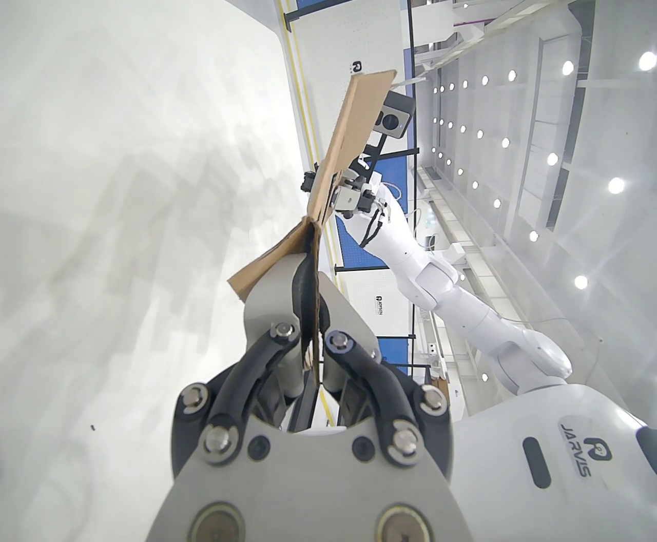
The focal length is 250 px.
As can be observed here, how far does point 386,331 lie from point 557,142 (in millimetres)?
3754

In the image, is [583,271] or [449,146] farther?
[449,146]

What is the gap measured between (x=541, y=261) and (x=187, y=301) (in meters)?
5.33

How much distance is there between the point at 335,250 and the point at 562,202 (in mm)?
3382

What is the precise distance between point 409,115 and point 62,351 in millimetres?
353

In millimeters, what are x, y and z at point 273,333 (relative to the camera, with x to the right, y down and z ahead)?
(-14, 20, 87)

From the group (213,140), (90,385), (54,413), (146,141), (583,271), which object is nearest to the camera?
(54,413)

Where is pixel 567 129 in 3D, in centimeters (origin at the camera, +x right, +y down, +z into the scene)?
(353.8, -203.7, 309.7)

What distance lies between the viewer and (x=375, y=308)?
3.80 meters

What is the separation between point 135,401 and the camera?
0.18 m

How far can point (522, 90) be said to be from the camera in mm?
3705

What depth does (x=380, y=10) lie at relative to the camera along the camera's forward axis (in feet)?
6.82

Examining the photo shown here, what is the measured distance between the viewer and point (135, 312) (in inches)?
7.34

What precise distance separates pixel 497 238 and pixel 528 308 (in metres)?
1.50

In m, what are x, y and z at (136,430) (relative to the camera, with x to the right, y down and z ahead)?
(-0.136, 0.119, 0.179)

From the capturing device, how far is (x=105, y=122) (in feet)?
0.54

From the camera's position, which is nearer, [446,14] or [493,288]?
[446,14]

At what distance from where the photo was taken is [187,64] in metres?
0.24

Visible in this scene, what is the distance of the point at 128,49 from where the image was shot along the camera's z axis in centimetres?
17.6

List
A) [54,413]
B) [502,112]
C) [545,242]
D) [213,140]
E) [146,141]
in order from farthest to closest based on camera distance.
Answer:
[502,112] > [545,242] > [213,140] > [146,141] > [54,413]

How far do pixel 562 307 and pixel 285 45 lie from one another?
5045 millimetres

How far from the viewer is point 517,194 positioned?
13.964 feet

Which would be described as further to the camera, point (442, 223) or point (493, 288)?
point (442, 223)
